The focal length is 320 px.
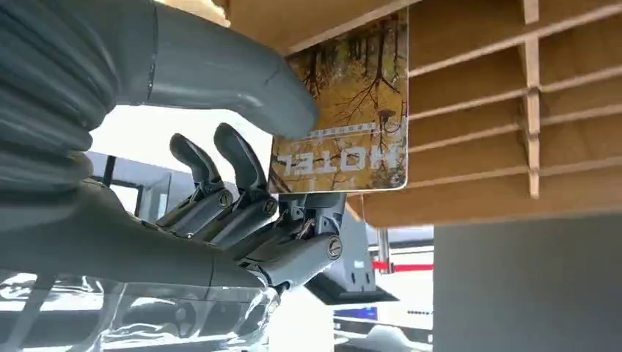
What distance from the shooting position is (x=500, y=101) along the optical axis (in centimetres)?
14.4

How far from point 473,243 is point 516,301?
0.06 meters

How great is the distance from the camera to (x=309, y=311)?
149.17 inches

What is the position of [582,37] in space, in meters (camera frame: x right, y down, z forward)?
(0.097, -0.051, 0.113)

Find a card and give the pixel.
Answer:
(345,110)

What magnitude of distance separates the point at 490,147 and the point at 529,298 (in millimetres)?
156

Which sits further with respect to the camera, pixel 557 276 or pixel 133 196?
pixel 133 196

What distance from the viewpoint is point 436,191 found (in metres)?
0.20

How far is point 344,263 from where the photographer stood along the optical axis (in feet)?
4.91

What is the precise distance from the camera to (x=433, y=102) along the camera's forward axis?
14.2 cm

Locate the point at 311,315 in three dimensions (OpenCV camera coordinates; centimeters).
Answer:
(-0.6, 164.8, 378.7)

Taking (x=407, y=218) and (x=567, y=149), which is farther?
(x=407, y=218)

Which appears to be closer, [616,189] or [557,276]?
[616,189]

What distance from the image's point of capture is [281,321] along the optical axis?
3493 millimetres

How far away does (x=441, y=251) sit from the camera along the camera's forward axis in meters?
0.31

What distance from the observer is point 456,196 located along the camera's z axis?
0.20 meters

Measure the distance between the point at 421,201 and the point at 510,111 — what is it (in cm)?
8.4
